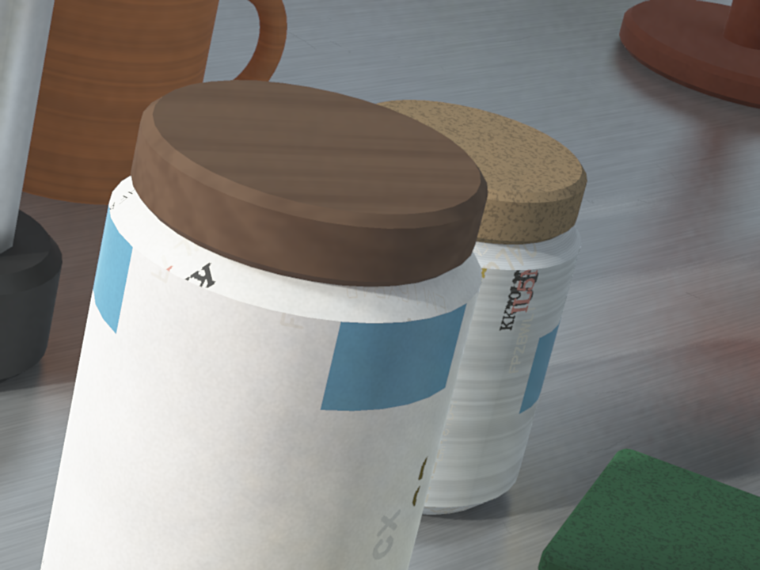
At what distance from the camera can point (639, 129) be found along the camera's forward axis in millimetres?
1007

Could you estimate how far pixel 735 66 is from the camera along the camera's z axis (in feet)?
3.52

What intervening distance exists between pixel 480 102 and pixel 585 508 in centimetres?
41.8

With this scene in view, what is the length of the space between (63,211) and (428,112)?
0.18m

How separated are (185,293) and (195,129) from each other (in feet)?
0.11

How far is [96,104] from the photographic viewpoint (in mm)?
792

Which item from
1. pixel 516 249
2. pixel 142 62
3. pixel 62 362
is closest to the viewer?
pixel 516 249

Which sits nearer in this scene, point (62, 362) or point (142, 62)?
point (62, 362)

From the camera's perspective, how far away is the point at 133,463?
1.522ft

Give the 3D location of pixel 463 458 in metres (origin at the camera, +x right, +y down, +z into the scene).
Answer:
(0.023, 0.047, 0.649)

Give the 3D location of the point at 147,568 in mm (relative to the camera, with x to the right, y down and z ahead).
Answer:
(-45, 55, 468)

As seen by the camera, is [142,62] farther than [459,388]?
Yes

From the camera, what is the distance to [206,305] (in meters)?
0.45

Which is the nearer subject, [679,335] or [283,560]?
[283,560]

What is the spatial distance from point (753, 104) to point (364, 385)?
2.117 feet

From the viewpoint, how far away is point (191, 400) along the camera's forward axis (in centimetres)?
45.3

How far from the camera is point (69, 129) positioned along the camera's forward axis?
79.4 centimetres

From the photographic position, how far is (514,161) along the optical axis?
2.109ft

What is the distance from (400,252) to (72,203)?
1.227ft

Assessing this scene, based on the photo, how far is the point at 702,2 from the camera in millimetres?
1160

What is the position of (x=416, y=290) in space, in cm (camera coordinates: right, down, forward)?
(0.7, 0.1, 45.5)

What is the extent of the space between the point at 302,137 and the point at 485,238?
0.523ft

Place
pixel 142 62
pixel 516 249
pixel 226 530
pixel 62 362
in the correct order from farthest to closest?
pixel 142 62
pixel 62 362
pixel 516 249
pixel 226 530
